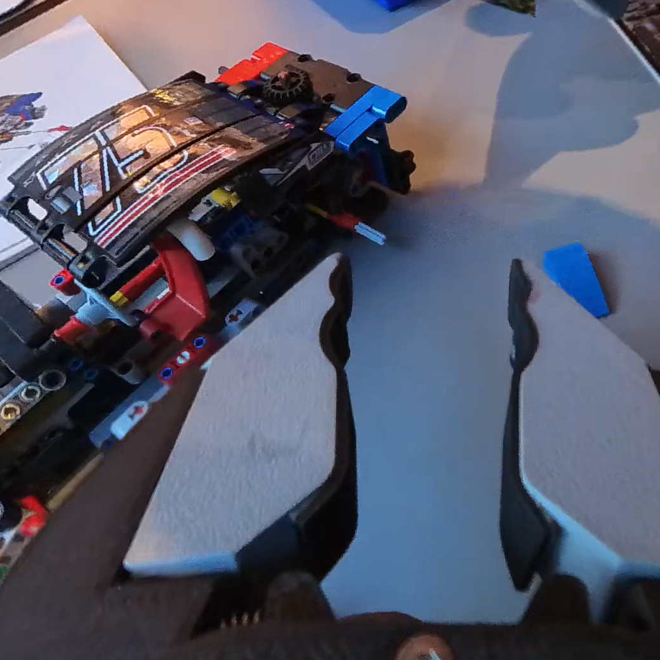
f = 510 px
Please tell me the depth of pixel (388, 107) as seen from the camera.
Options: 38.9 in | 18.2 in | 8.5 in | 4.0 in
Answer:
8.5 in
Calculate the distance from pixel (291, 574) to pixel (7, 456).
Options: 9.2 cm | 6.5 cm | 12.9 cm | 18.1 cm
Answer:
18.1 cm
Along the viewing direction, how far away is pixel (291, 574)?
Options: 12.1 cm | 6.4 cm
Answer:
6.4 cm
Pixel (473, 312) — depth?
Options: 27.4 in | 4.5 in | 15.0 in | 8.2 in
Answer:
8.2 in
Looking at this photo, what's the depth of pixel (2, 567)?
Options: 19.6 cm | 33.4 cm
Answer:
19.6 cm
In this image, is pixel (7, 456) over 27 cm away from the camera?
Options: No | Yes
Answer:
No
